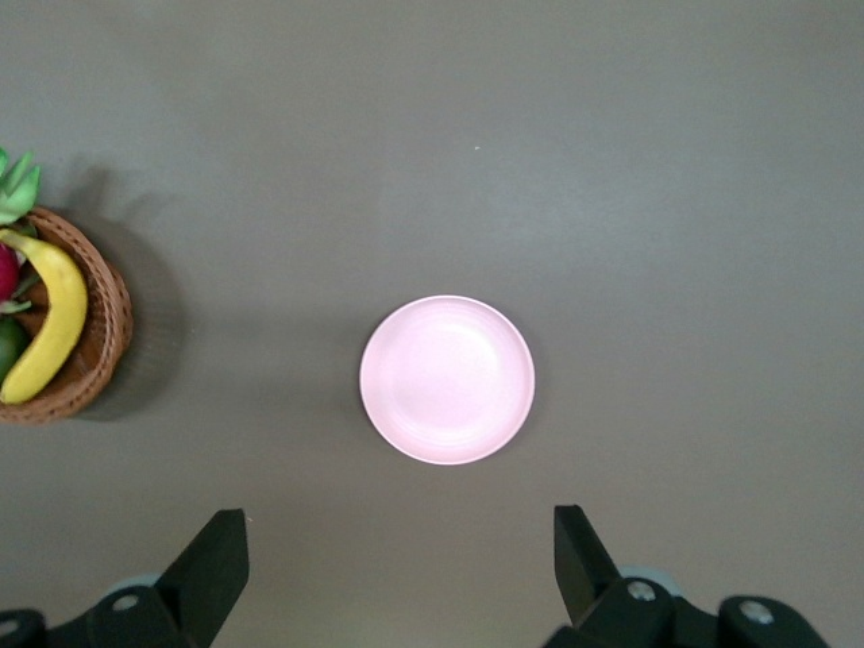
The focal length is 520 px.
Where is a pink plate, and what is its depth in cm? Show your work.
Pixel: (446, 367)
Endpoints: (361, 380), (533, 380)
Size in the image = 533 - 361 = 172 px
True size ≈ 19.6 cm
Distance = focal length · true size / size in the image = 520 · 19.6 / 172 = 59.3 cm
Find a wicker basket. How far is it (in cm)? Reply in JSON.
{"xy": [85, 374], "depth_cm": 60.0}
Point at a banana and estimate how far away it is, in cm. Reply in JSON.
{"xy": [56, 340], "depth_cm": 57.1}
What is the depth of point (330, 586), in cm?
65.3
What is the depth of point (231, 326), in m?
0.62
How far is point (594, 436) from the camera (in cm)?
61.3
